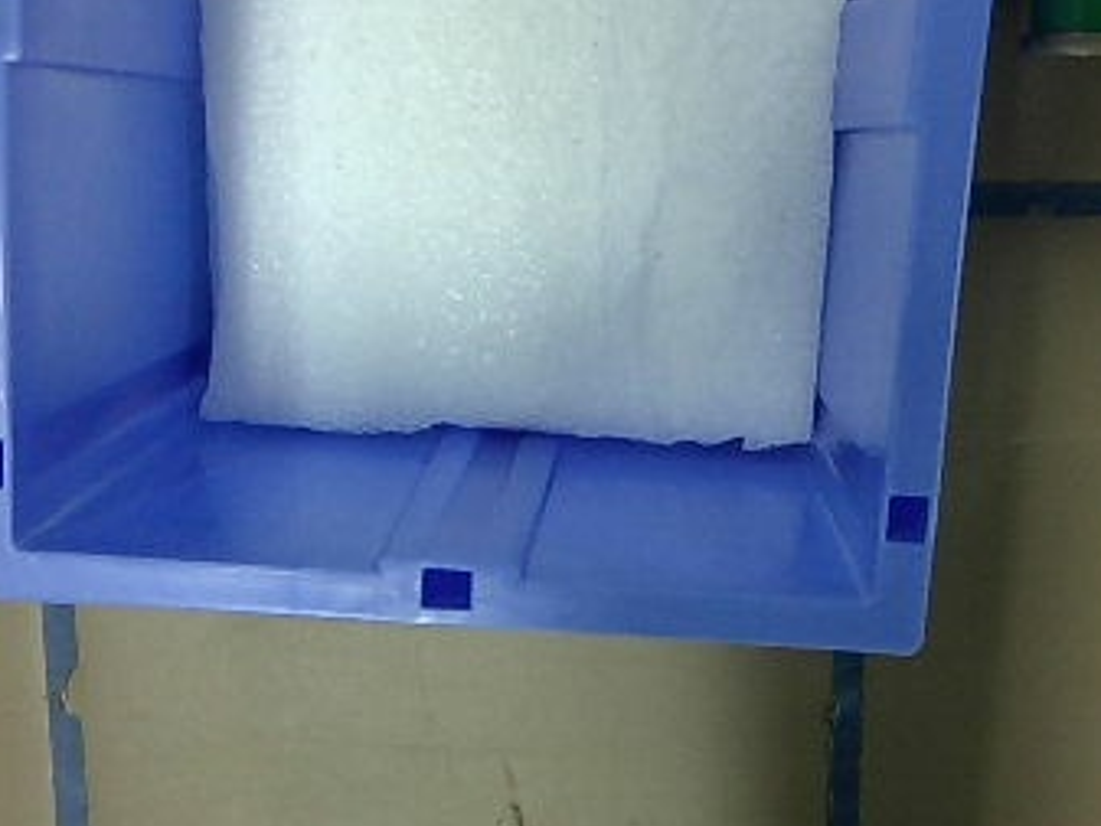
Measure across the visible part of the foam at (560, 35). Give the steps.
Physical span ≈ 16.0 cm
Endpoints: (204, 35), (834, 35)
Span in the image = 834 - 204 = 630 px
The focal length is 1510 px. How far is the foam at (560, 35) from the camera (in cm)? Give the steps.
Depth = focal length × physical span / span in the image = 1510 × 16.0 / 630 = 38.3 cm
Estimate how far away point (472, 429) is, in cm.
41.4
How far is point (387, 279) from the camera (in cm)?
39.9
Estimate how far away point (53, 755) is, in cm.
46.2
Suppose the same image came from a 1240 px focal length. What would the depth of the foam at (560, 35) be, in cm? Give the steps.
Depth = focal length × physical span / span in the image = 1240 × 16.0 / 630 = 31.5 cm
